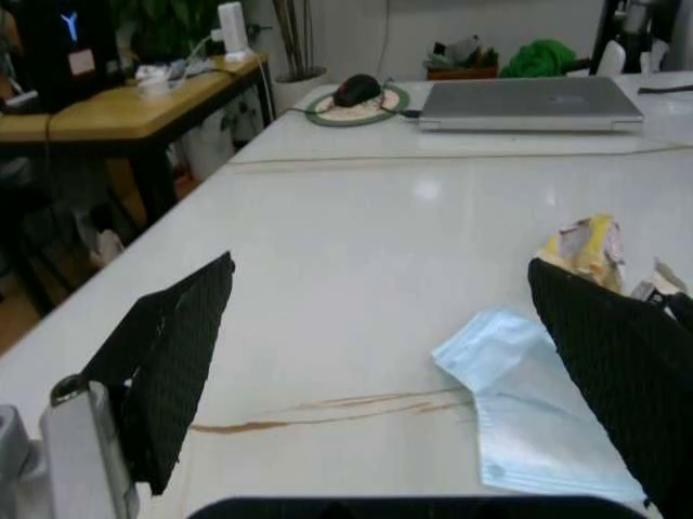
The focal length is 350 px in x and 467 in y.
In this image, the depth of the spot at pixel (199, 134) is roughly 245 centimeters.
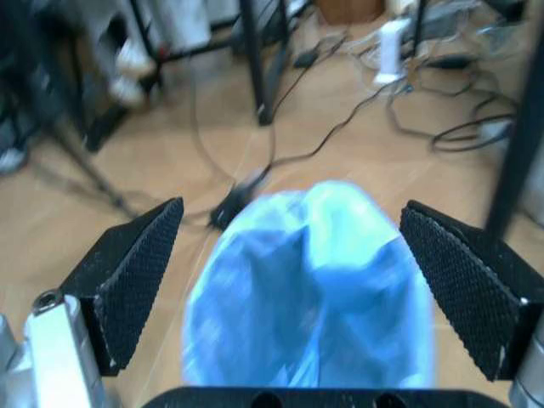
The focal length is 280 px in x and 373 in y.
In this image, the depth of the spot at pixel (245, 87) is roughly 144 centimeters.
